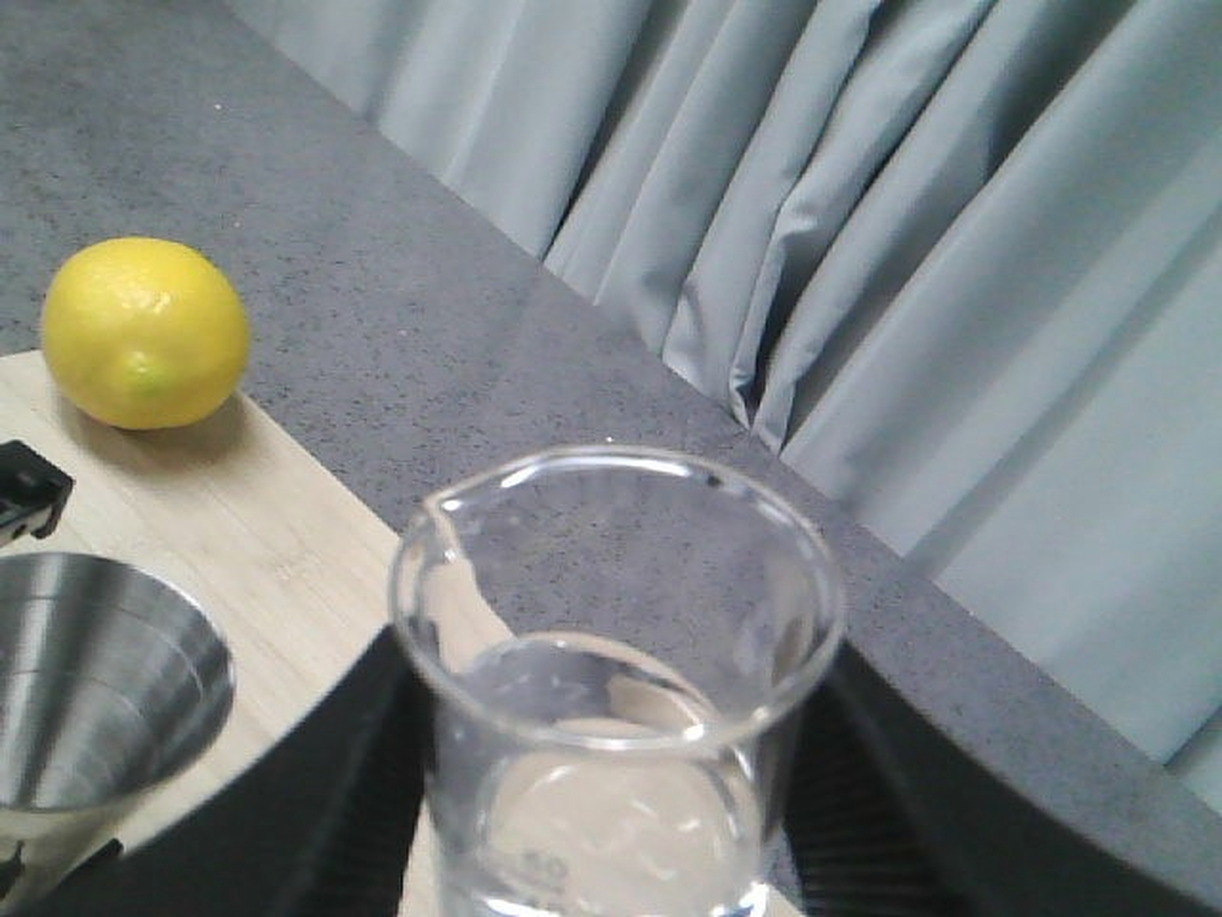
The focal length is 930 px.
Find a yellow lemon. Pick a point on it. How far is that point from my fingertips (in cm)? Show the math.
Where the fingertips would meet: pixel (623, 691), depth ≈ 11.7 cm
Yellow lemon: pixel (146, 335), depth ≈ 29.8 cm
Forward = object depth − fingertip depth = 29.8 − 11.7 = 18.1 cm
Right of the fingertips ≈ -15.0 cm
Down from the fingertips ≈ -6.4 cm
Total distance = √(forward² + right² + down²) = √(18.1² + (-15.0)² + (-6.4)²) = 24.4 cm
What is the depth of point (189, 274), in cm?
31.5
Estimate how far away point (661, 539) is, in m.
0.116
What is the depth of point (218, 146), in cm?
59.9
